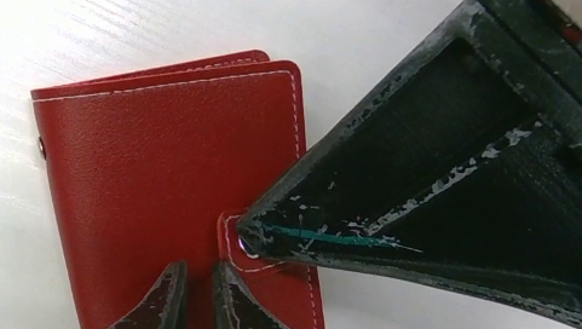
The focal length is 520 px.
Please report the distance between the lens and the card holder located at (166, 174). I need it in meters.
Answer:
0.139 m.
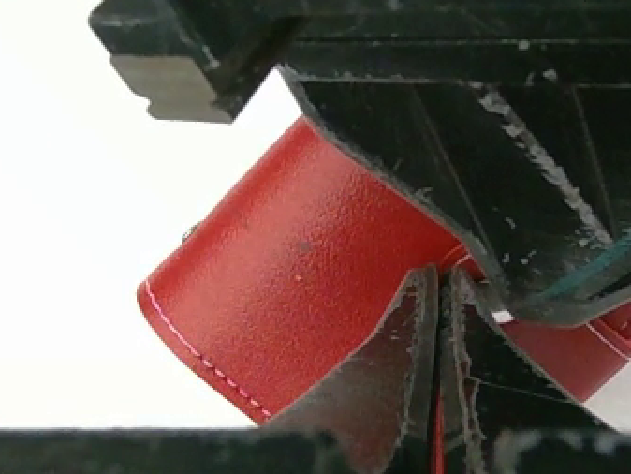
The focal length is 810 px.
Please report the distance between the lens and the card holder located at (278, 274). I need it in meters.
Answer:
0.157 m.
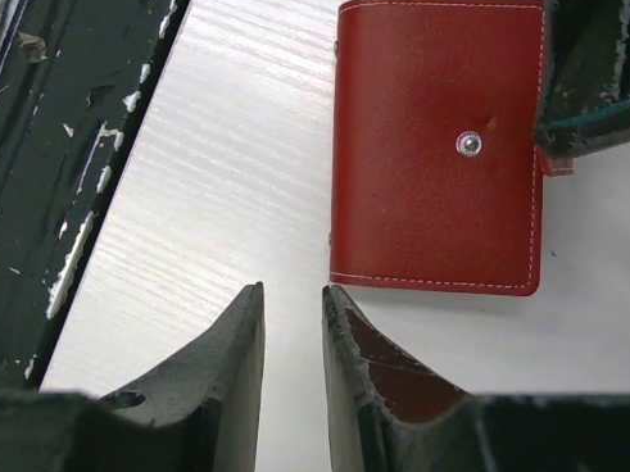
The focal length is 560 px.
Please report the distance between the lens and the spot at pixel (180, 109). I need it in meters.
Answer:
0.223 m.
